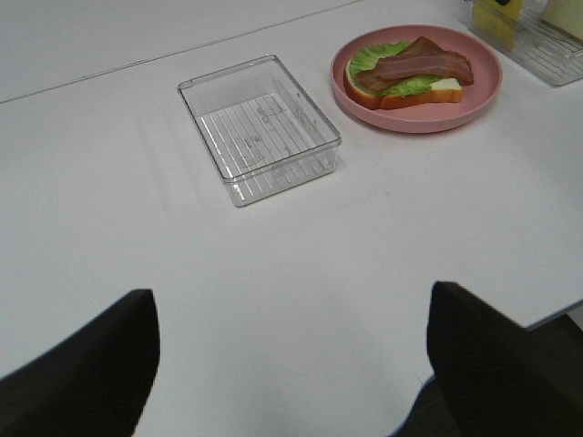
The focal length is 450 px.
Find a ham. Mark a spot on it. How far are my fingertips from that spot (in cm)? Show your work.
Where the fingertips would meet: pixel (289, 316), depth ~ 12.1 cm
Ham: pixel (424, 56), depth ~ 56.8 cm
Ahead = object depth - fingertip depth = 56.8 - 12.1 = 44.7 cm
Right of the fingertips ~ 16.8 cm
Down from the fingertips ~ -21.0 cm
Straight-line distance = sqrt(ahead**2 + right**2 + down**2) = sqrt(44.7**2 + 16.8**2 + (-21.0)**2) = 52.2 cm
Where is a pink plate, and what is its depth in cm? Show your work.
Location: (428, 117)
Opposite edges: (332, 78), (501, 78)
Size in the image = 501 - 332 = 169 px
True size ~ 20.4 cm
Depth = focal length * true size / size in the image = 450 * 20.4 / 169 = 54.3 cm
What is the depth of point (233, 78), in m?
0.575
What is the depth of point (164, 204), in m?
0.489
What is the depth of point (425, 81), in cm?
55.5
